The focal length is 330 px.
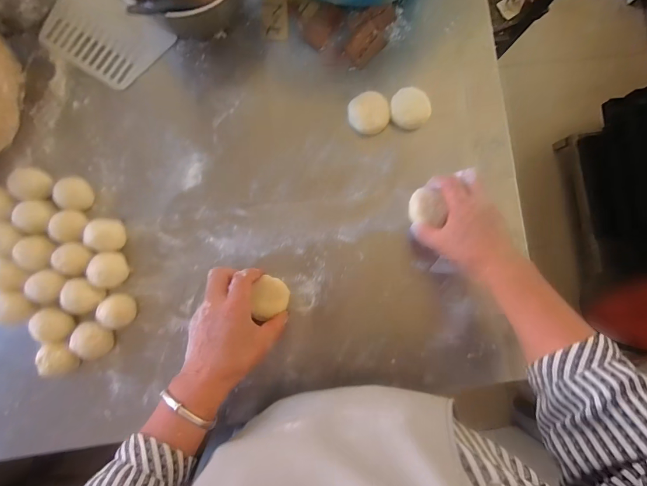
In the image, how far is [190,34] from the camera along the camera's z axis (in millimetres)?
481

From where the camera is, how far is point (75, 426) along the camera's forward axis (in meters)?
0.43

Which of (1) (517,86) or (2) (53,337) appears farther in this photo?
(1) (517,86)

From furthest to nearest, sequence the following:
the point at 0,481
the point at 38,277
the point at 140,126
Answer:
the point at 0,481 → the point at 140,126 → the point at 38,277

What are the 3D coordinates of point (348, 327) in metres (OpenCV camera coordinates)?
(0.035, 0.116, 0.458)

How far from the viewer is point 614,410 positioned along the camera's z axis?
29.9cm

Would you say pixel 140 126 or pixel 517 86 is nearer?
pixel 140 126

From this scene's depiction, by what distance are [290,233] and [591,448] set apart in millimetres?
387

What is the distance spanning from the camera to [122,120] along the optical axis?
46.6cm

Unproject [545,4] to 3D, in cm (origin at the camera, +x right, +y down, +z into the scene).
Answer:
(60.6, -64.8, 90.5)

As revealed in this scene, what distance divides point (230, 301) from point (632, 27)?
2131 millimetres

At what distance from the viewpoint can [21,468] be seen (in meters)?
0.93

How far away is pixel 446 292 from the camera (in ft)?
1.54

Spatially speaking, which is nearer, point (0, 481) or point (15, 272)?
point (15, 272)

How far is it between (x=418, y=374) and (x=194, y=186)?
407 millimetres

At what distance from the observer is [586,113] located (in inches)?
58.65

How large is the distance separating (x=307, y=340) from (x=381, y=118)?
0.33m

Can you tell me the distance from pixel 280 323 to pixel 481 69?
0.48 meters

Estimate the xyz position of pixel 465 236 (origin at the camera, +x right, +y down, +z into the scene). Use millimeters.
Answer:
(172, -8, 400)

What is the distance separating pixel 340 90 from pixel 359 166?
117 mm

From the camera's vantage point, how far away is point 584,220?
4.189 feet

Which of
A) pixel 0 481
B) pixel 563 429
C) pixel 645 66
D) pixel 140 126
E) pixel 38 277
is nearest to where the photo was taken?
pixel 563 429

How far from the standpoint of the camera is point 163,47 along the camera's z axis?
1.562ft
